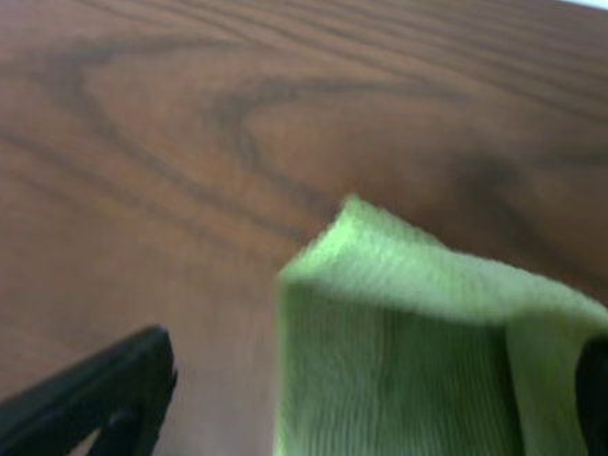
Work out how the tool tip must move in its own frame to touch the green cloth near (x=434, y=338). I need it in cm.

Right 2.3 cm, then down 4.5 cm, then forward 6.1 cm.

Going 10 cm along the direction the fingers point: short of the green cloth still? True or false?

False.

